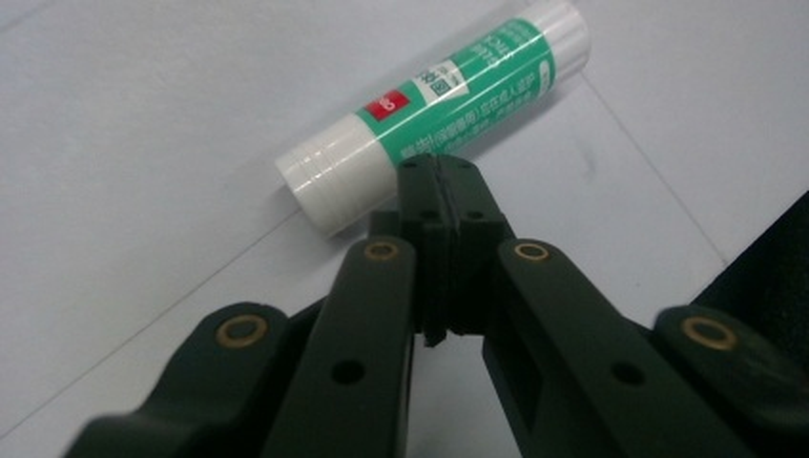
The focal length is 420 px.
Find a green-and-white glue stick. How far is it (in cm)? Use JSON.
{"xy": [434, 105], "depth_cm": 10.9}
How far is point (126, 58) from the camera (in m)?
0.122
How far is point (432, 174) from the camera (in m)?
0.095
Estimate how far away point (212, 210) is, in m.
0.122
